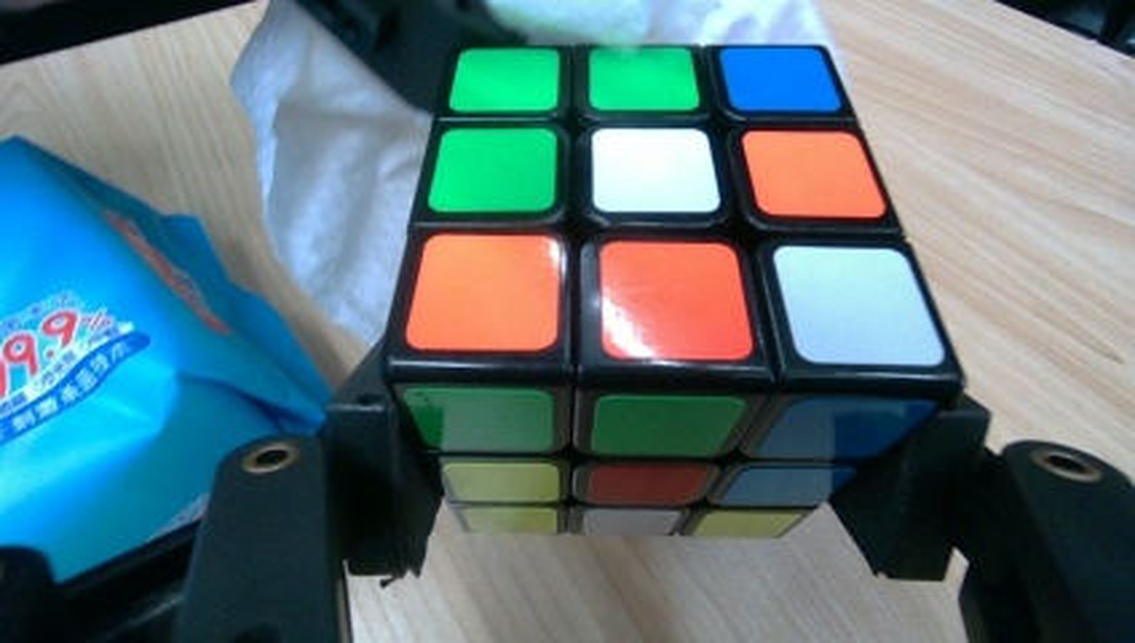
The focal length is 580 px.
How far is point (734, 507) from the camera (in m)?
0.076
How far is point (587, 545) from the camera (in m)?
0.152
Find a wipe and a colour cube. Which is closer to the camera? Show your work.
Wipe: pixel (156, 368), depth: about 10.8 cm
Colour cube: pixel (667, 344), depth: about 4.9 cm
Comparison: 4.9 < 10.8
Closer to the camera: colour cube
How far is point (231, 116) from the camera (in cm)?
27.3
